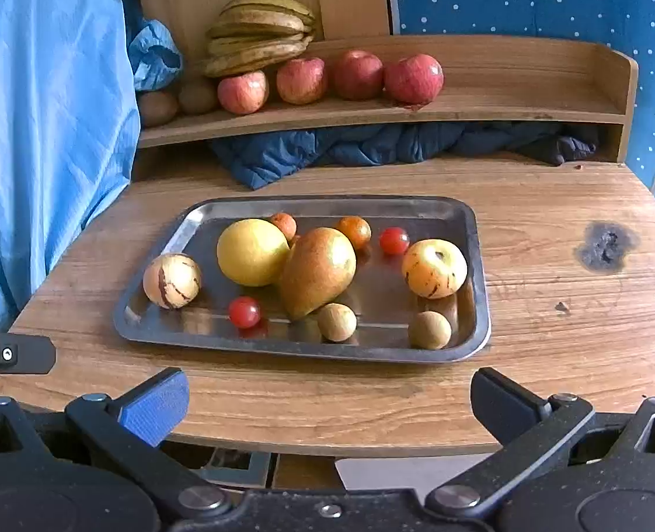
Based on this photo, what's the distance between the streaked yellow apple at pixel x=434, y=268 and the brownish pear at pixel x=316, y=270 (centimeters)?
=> 8.5 cm
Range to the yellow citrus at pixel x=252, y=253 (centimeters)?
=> 34.0 cm
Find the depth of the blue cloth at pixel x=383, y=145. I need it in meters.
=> 0.504 m
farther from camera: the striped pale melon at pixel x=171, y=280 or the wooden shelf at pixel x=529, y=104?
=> The wooden shelf
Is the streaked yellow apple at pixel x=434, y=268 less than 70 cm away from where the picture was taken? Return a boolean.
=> True
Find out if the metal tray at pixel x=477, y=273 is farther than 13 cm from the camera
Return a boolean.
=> True
